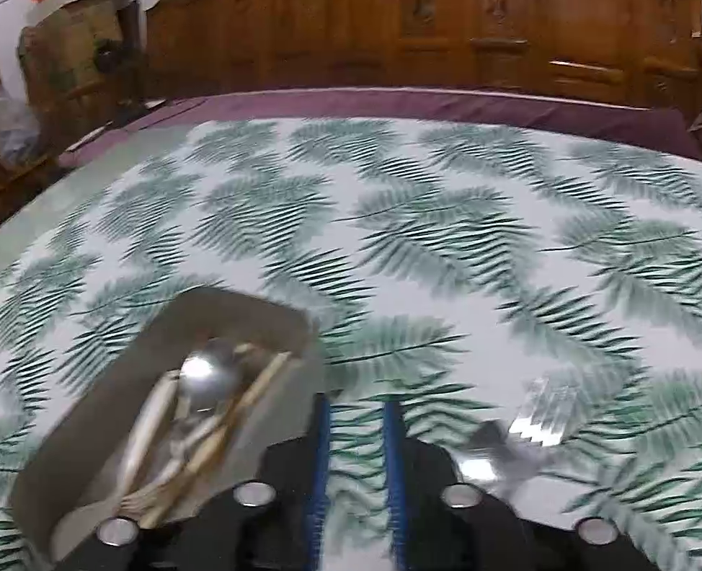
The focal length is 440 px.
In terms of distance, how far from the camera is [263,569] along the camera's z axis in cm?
6.2

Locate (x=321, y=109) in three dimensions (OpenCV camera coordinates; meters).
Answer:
(-0.081, -0.483, 1.150)

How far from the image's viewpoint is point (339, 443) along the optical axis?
253 millimetres

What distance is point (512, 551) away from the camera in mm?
61

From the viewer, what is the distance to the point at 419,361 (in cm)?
29.2

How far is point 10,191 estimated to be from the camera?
1323 mm

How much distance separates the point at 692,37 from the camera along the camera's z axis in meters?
0.77

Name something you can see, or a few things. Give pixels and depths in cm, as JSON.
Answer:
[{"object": "metal tray", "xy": [114, 413], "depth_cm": 26.0}, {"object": "fork", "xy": [547, 417], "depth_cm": 24.1}]

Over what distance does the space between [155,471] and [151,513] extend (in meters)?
0.03

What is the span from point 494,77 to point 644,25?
47.3 centimetres

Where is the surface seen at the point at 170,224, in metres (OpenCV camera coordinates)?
(-0.218, -0.075, 0.504)

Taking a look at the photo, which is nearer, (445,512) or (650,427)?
(445,512)

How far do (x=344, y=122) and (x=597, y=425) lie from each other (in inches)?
23.53

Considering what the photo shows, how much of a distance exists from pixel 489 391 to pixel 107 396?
0.809 ft

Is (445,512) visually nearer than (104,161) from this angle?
Yes

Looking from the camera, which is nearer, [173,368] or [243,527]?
[243,527]

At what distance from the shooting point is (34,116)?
1.47 metres

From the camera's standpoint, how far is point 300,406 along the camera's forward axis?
0.24m
